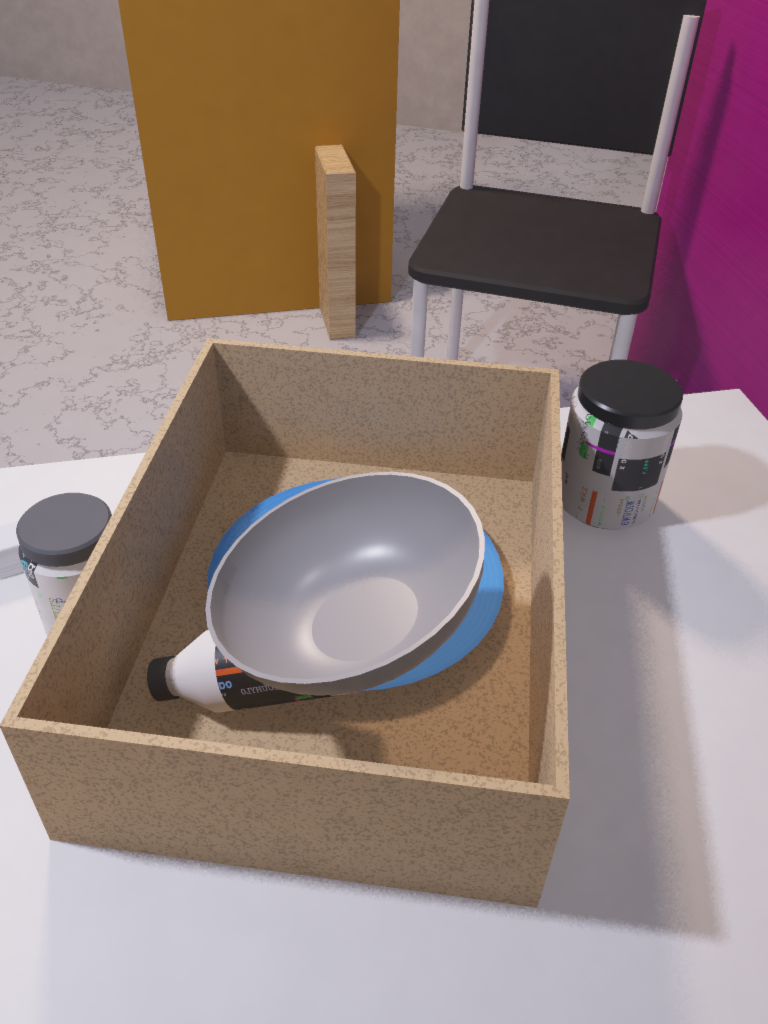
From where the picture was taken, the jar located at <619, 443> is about 715mm away.
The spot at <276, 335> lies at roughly 2332mm from the camera.
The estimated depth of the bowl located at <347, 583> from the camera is 597mm.
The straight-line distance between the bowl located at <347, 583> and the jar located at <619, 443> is 262mm.
